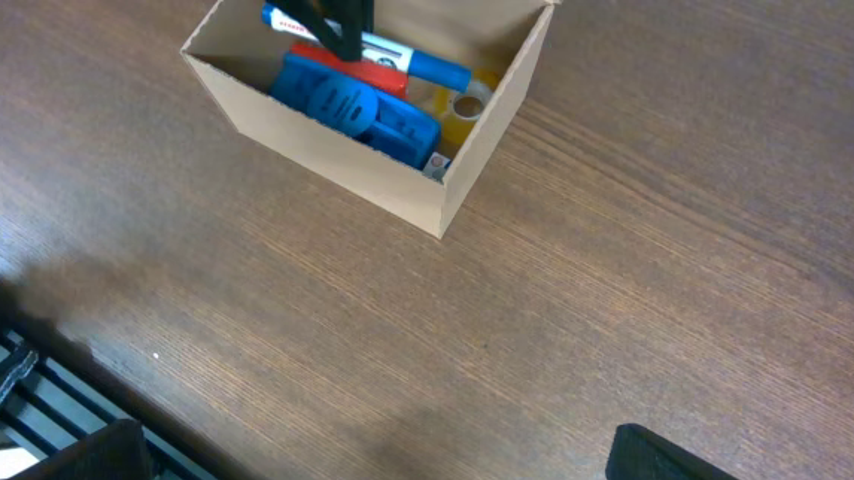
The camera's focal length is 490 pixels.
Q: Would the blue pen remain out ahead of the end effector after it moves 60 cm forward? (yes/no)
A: No.
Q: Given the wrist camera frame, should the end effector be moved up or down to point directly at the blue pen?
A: Up.
